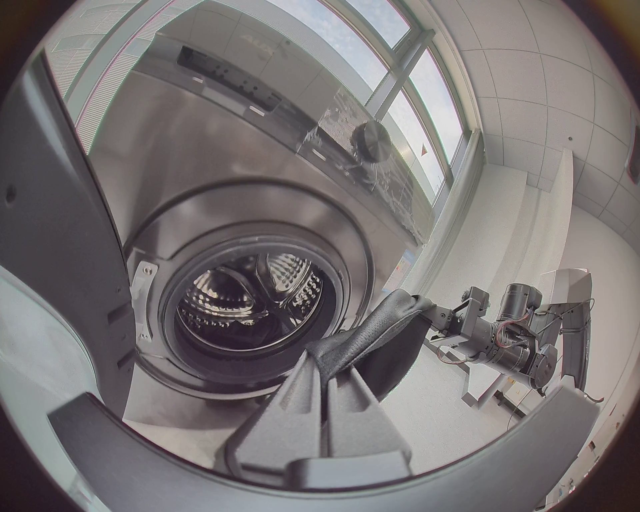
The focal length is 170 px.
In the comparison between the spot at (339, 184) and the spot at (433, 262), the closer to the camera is the spot at (339, 184).
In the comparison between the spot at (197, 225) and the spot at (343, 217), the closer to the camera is the spot at (197, 225).
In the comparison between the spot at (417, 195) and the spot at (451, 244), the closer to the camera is the spot at (417, 195).
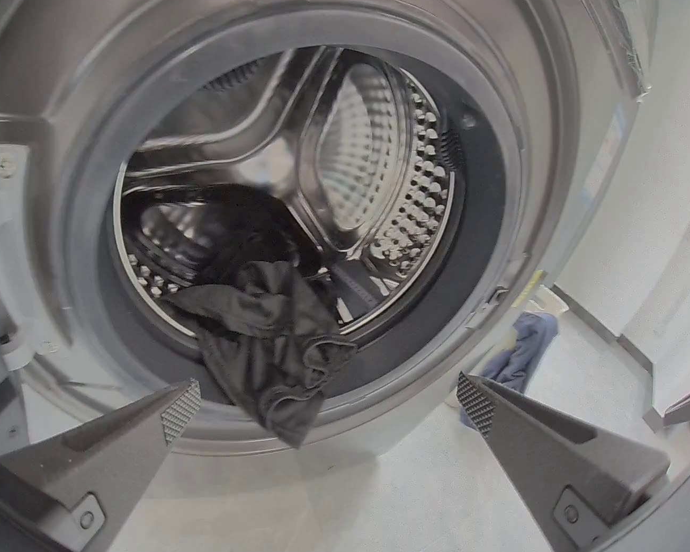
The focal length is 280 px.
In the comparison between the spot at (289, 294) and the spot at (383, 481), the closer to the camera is the spot at (289, 294).
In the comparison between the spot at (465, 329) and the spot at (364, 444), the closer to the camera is the spot at (465, 329).
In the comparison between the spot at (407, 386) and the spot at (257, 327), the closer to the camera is the spot at (257, 327).
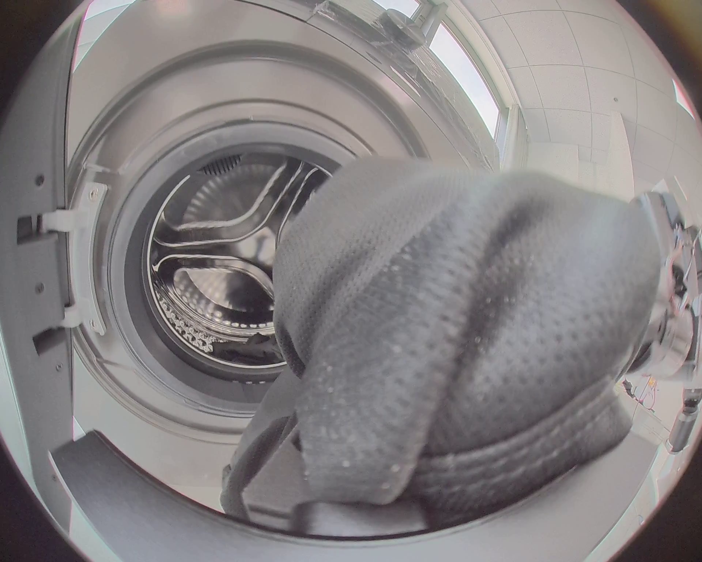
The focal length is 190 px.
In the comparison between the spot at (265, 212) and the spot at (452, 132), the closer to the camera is the spot at (452, 132).
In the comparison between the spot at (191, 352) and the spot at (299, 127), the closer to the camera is the spot at (299, 127).
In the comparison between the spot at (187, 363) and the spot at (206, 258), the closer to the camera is the spot at (187, 363).
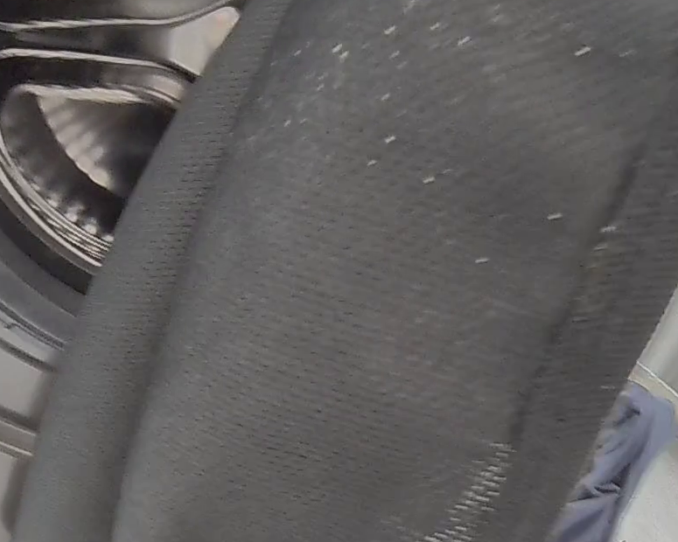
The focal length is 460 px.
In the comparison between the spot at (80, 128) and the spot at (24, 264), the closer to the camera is the spot at (24, 264).
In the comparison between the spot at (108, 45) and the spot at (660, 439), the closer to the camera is the spot at (108, 45).
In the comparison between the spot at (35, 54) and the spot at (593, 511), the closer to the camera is the spot at (35, 54).
